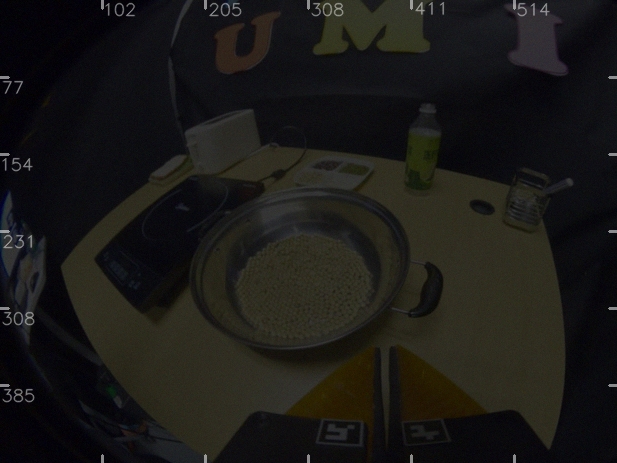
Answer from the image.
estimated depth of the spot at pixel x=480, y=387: 18 cm
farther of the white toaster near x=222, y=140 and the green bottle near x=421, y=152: The white toaster
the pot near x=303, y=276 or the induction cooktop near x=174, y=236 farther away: The induction cooktop
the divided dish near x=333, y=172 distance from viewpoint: 60 cm
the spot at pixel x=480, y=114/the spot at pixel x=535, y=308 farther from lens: The spot at pixel x=480, y=114
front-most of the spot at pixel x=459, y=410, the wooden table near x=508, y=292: The spot at pixel x=459, y=410
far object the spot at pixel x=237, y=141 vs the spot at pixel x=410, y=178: The spot at pixel x=237, y=141
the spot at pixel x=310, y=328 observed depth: 28 cm
